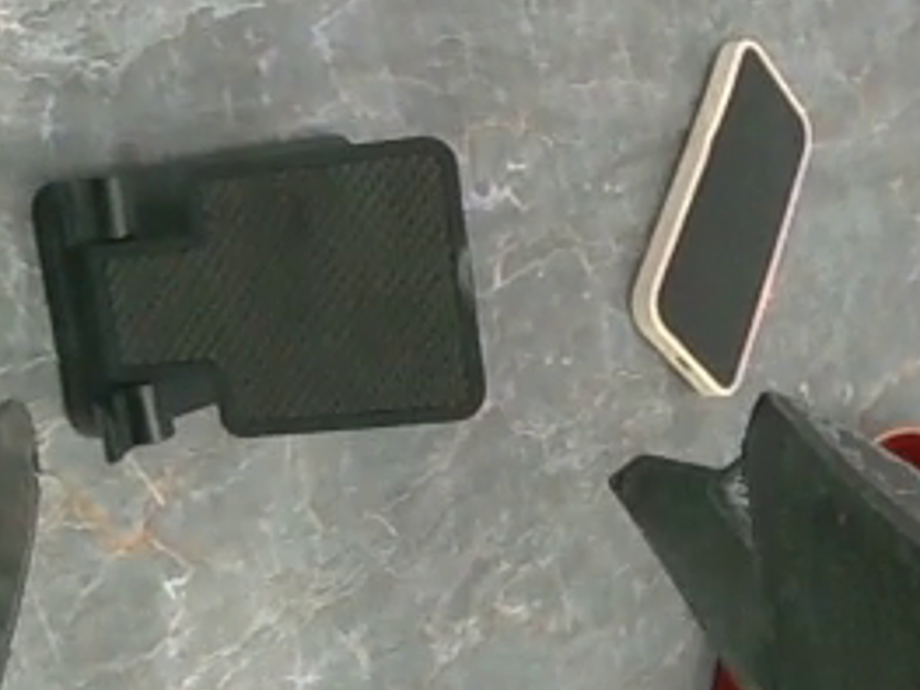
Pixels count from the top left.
For my lab report, what is the width of the phone stand near column 281, row 285?
A: 7.1 cm
B: 2.0 cm
C: 3.7 cm
D: 1.0 cm
A
What's the camera depth reading for the phone stand near column 281, row 285?
A: 16.1 cm
B: 33.3 cm
B
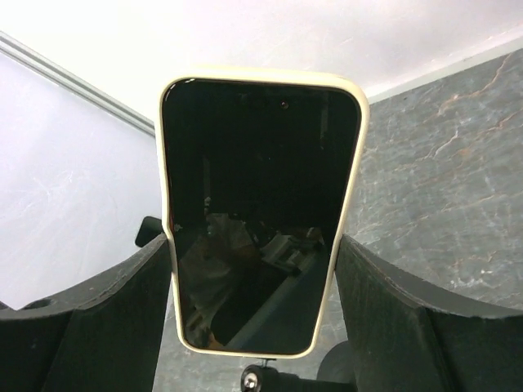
For my lab report, what is the width of the phone near column 260, row 147?
A: 7.4 cm
B: 3.9 cm
A
What's the camera depth reading for the phone near column 260, row 147?
A: 2.3 cm
B: 4.0 cm
C: 11.8 cm
D: 6.9 cm
C
